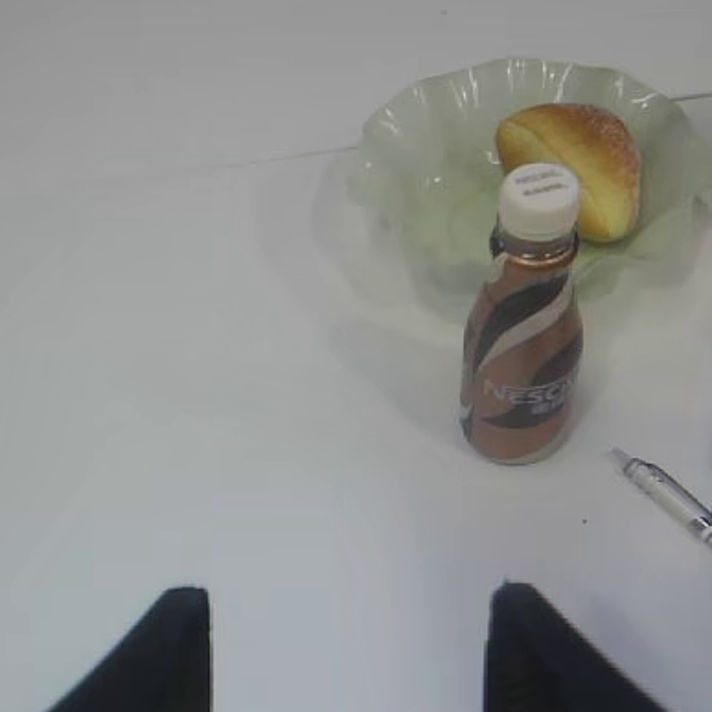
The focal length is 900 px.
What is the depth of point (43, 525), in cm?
48.1
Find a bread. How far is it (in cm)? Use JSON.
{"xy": [584, 138], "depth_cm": 54.4}
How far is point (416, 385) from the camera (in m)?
0.515
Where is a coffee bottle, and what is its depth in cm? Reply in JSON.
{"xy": [523, 332], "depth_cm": 40.3}
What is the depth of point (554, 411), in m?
0.442
